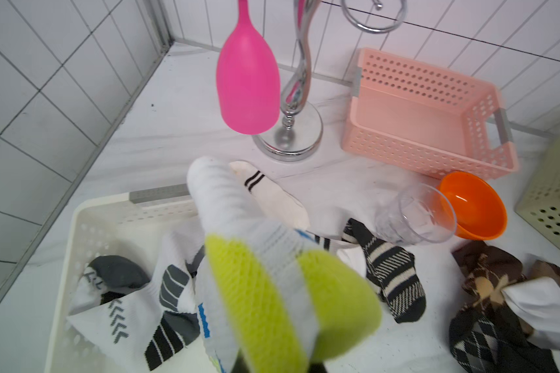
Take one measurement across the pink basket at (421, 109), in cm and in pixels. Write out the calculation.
Real span ~ 22.3 cm
Edge pixels: (421, 173), (450, 71)
Apparent span = sqrt((450 - 421)**2 + (173 - 71)**2) = 106 px
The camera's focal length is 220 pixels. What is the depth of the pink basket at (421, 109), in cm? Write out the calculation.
Distance from the camera = focal length * real span / apparent span = 220 * 22.3 / 106 = 46.3 cm
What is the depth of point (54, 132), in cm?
38.0
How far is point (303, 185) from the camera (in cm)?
40.3
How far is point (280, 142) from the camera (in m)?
0.41
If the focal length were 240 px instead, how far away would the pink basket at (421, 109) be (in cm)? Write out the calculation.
Distance from the camera = focal length * real span / apparent span = 240 * 22.3 / 106 = 50.5 cm
